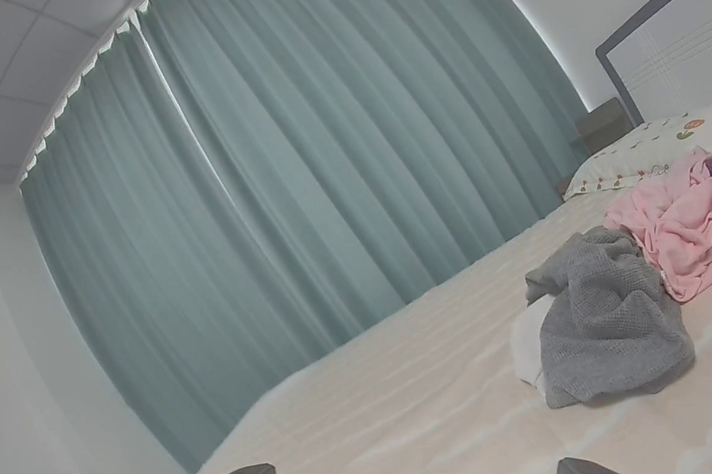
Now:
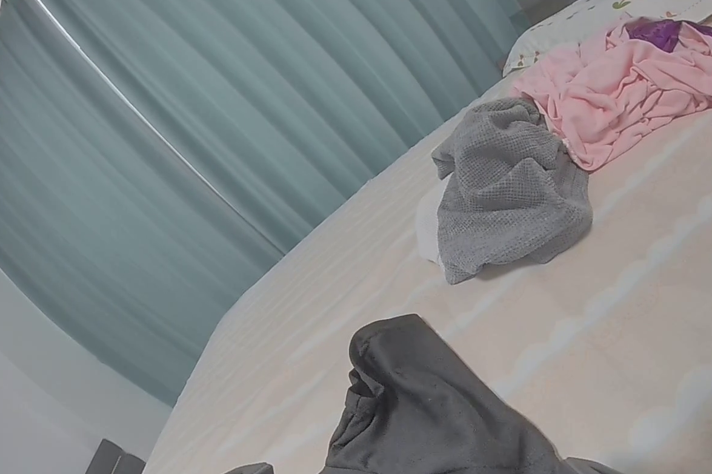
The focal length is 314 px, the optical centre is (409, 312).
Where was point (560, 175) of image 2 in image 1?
[662, 306]
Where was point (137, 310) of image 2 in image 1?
[178, 368]
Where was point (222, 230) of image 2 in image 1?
[279, 312]
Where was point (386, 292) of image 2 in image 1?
[474, 408]
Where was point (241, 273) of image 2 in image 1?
[289, 357]
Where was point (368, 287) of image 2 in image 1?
[450, 400]
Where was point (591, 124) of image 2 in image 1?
[684, 257]
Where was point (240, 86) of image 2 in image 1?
[322, 182]
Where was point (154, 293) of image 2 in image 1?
[199, 356]
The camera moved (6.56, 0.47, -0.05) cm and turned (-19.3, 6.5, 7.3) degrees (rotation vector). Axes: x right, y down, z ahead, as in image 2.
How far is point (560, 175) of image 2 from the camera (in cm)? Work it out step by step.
In image 1: (662, 306)
Lens distortion: too large to triangulate
Depth ≈ 24.3 cm
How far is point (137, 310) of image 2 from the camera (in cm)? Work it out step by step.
In image 1: (178, 368)
Lens distortion: too large to triangulate
Depth ≈ 154.2 cm
